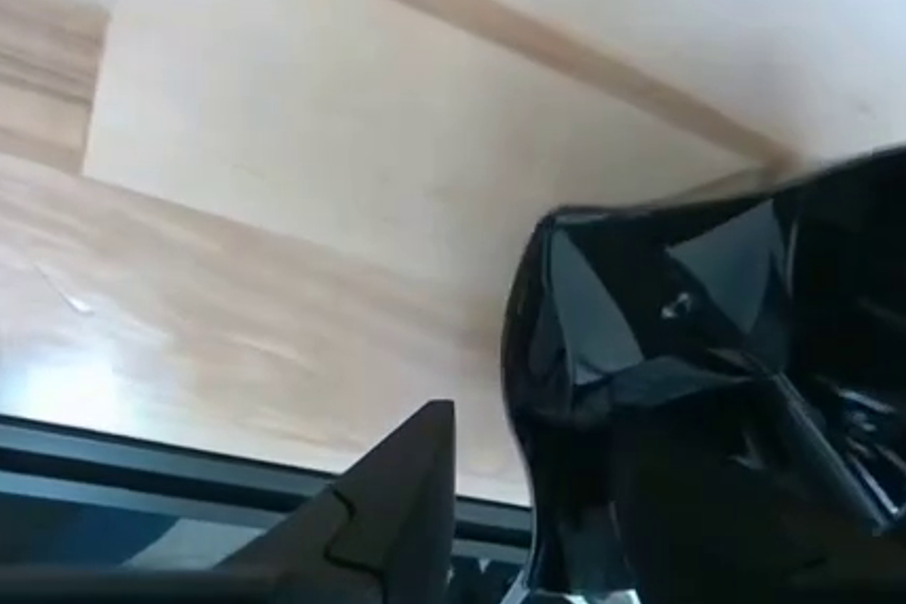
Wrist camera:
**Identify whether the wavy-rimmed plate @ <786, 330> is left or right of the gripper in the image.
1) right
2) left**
1

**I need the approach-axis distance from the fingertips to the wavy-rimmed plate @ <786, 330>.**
0.7 cm

